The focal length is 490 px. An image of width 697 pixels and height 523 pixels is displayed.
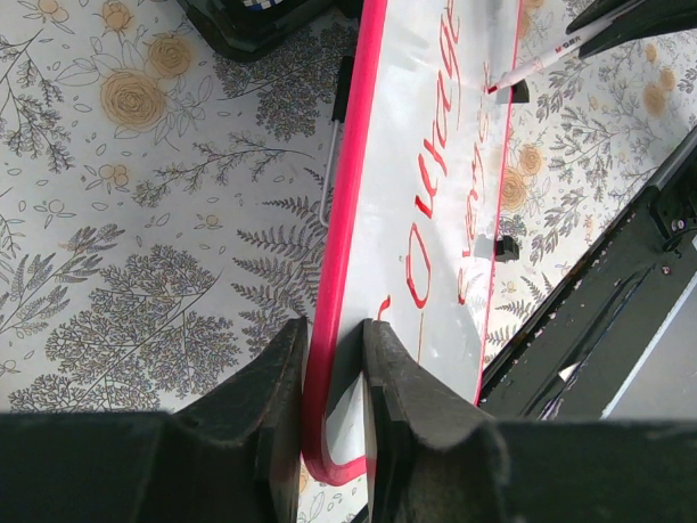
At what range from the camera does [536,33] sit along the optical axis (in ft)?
1.620

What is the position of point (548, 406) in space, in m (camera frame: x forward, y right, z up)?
(0.463, 0.191, -0.138)

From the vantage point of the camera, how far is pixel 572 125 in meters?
0.507

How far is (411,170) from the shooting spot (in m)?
0.179

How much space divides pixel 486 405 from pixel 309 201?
0.239 metres

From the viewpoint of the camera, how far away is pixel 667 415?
1.773 ft

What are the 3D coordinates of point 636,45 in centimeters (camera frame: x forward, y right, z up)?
(56.3, 33.1, 24.9)

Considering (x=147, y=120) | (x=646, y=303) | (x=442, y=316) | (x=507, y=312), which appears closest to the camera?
(x=442, y=316)

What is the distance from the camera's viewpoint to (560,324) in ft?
1.572

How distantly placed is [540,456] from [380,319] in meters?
0.126

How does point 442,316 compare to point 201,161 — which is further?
point 201,161

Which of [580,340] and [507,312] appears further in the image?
[580,340]

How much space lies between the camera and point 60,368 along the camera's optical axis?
29.3 cm

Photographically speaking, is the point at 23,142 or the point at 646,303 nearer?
the point at 23,142

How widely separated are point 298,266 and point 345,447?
236 mm

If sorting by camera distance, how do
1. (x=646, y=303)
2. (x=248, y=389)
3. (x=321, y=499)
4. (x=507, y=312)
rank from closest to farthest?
(x=248, y=389)
(x=321, y=499)
(x=507, y=312)
(x=646, y=303)

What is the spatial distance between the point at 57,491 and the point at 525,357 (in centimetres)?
47.1

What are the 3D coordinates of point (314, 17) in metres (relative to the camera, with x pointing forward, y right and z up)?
(0.371, -0.025, 0.184)

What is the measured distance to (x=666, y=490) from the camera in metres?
0.031

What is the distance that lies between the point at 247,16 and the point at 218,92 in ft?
0.180

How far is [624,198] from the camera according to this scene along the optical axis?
21.08 inches

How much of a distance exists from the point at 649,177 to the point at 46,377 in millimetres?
614

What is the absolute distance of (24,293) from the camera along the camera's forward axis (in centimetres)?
28.8
